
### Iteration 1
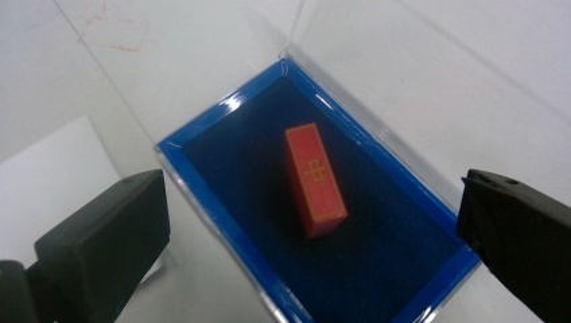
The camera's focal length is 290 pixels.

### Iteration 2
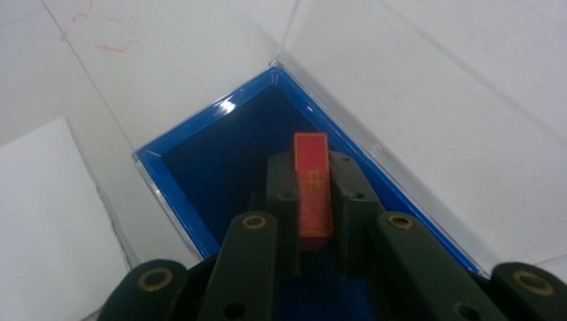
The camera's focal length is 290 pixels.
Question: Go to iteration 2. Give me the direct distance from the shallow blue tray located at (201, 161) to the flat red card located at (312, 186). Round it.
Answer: Straight-line distance, the shallow blue tray located at (201, 161) to the flat red card located at (312, 186): 6 cm.

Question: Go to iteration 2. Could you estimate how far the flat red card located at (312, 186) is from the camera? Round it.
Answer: The distance from the camera to the flat red card located at (312, 186) is 9 cm.


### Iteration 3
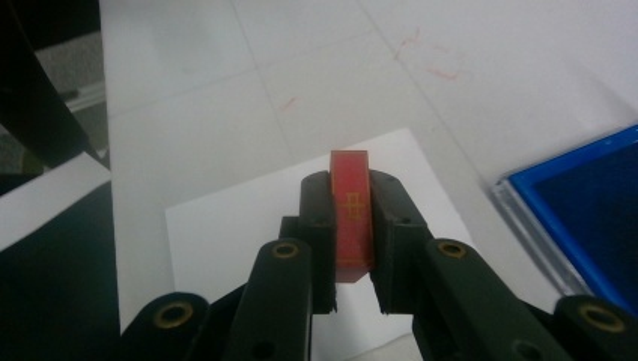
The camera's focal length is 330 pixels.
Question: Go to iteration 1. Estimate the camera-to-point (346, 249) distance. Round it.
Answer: The distance from the camera to point (346, 249) is 12 cm.


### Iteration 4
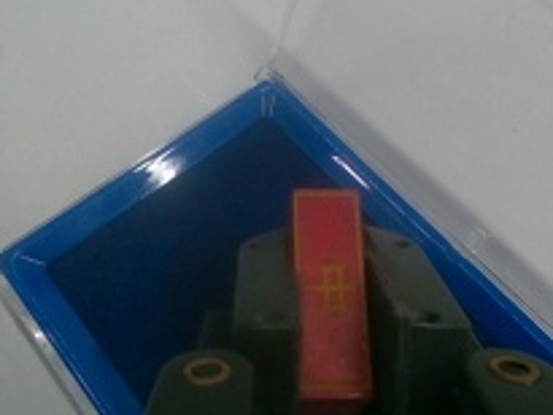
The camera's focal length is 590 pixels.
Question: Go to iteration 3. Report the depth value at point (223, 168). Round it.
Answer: The camera sees point (223, 168) at a depth of 19 cm.

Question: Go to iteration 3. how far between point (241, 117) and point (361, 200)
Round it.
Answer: The Euclidean distance from point (241, 117) to point (361, 200) measures 14 cm.

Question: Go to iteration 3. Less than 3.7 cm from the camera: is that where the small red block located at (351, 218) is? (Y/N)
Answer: N

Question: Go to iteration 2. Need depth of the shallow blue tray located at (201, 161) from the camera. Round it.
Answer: Seen from the camera, the shallow blue tray located at (201, 161) lies at a depth of 13 cm.

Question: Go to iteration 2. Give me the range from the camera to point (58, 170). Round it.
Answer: The depth of point (58, 170) is 14 cm.

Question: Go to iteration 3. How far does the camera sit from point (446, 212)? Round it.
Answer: Point (446, 212) sits 17 cm from the camera.

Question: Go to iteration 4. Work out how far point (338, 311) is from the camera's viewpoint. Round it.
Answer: Point (338, 311) is at a depth of 9 cm.

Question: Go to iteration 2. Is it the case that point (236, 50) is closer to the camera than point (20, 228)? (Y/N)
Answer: N

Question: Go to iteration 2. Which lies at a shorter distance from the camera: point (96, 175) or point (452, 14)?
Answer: Of point (96, 175) and point (452, 14), the camera is closer to point (96, 175).

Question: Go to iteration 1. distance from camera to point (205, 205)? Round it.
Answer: Relative to the camera, point (205, 205) sits at a depth of 13 cm.

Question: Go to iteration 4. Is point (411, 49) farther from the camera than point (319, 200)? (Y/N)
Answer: Y

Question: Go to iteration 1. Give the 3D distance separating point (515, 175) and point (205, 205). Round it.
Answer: In the real scene, point (515, 175) and point (205, 205) are separated by 15 cm, point to point.

